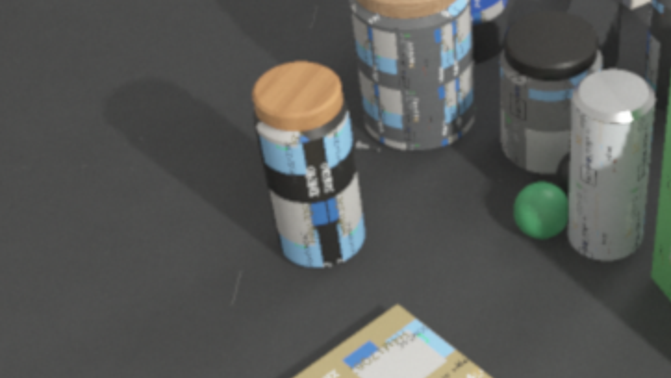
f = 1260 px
Prompt: What's the distance to point (466, 232) from the camera position, in cm? Reply in plain English.
Response: The depth of point (466, 232) is 91.2 centimetres.

Prompt: Is the distance from the camera to point (658, 82) greater than the distance to point (416, 336)?
Response: Yep.

Prompt: the camera and the jar seen at (414, 43) less than 200 centimetres apart?
Response: Yep.

Prompt: Find the real distance, not the image one, between point (658, 82) and the jar seen at (414, 43). [cm] Reply in plain English.
Response: The real-world distance between point (658, 82) and the jar seen at (414, 43) is approximately 20.8 centimetres.

